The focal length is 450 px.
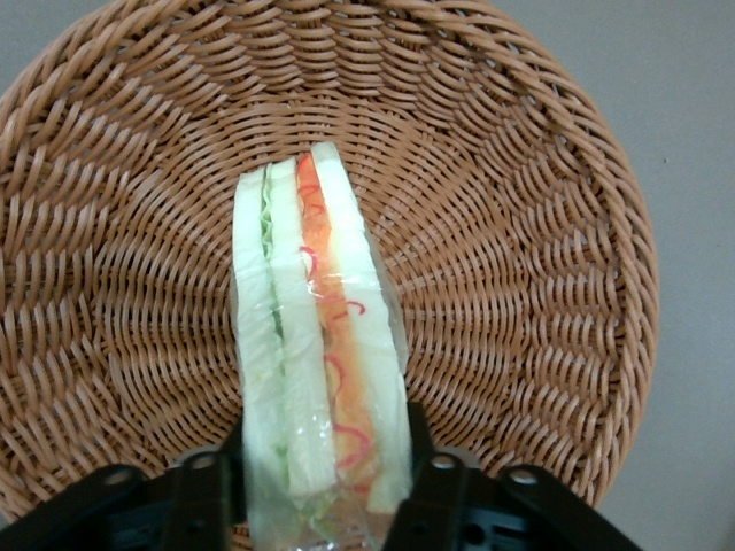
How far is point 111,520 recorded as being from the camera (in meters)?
0.099

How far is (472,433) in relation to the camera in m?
0.232

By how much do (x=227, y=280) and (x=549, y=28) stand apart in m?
0.209

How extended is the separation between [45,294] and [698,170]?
33.4 centimetres

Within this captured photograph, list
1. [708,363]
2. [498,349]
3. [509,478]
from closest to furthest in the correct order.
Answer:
[509,478], [498,349], [708,363]

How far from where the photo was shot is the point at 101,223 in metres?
0.210

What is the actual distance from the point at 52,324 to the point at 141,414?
0.060 meters

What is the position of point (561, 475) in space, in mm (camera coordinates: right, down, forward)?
(86, 88, 200)

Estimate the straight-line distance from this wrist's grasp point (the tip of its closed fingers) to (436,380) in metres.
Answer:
0.079

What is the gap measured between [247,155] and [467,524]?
0.180 metres

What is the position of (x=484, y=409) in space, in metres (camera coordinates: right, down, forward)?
(0.059, 0.067, 0.232)

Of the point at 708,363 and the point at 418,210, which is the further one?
the point at 708,363

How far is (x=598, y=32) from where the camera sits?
230 millimetres

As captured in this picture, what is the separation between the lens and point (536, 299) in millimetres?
225

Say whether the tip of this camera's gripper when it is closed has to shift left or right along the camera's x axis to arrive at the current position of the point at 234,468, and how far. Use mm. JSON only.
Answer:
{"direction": "left", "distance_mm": 25}

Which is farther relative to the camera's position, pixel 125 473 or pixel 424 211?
pixel 424 211

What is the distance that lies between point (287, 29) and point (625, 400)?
208 millimetres

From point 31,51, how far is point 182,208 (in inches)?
4.07

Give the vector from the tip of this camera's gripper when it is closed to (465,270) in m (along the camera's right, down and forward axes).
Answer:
(0.059, -0.058, 0.057)

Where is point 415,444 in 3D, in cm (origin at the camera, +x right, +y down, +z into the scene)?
(1.3, 4.7, 12.7)

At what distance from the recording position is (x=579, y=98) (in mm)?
176

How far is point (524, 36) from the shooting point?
0.172 m

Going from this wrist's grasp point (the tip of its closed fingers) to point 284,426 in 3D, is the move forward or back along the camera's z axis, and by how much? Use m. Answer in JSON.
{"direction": "back", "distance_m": 0.043}

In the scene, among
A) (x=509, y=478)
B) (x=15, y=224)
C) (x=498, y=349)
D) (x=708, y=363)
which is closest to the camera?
(x=509, y=478)

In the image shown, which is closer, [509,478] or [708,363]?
[509,478]

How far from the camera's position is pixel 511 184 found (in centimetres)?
21.5

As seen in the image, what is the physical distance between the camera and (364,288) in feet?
0.437
